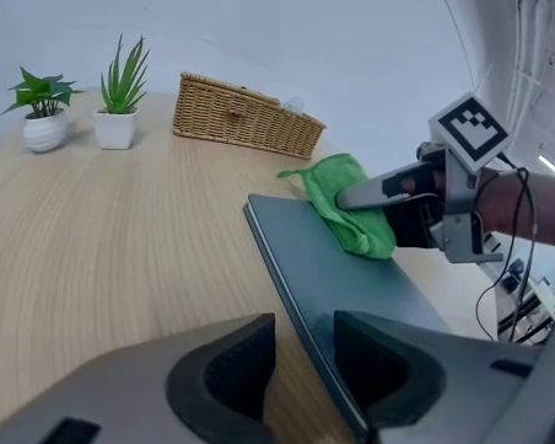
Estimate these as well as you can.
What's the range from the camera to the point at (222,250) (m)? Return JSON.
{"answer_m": 0.146}
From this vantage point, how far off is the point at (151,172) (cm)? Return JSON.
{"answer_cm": 18.6}
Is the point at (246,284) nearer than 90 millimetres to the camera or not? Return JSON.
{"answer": false}
